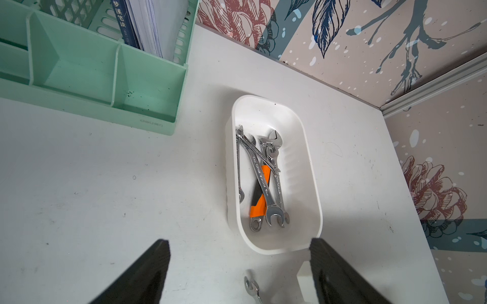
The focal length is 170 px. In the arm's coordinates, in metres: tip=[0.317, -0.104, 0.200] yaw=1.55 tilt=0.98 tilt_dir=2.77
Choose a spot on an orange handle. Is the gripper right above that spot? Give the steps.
Orange handle: pixel (257, 210)
Where the gripper would land: (181, 237)
Offset right in the image ≈ 0.125 m
Offset up in the image ≈ 0.039 m
Image right, in the arm's axes = (cos(yaw), sin(yaw)) = (cos(1.55), sin(1.55)) = (0.021, 1.000)
Image up, in the arm's axes = (-sin(yaw), cos(yaw)) = (-1.000, 0.021)
Move = offset right × image right + offset up × image up = 0.125 × (0.021, 1.000) + 0.039 × (-1.000, 0.021) = (-0.036, 0.126) m
Target = tip + move = (0.317, -0.104) + (-0.036, 0.126) = (0.281, 0.022) m
Length of the move = √((-0.036)² + 0.126²) = 0.131 m
Lined up (within 0.02 m)? 0.131 ≥ 0.02, so no
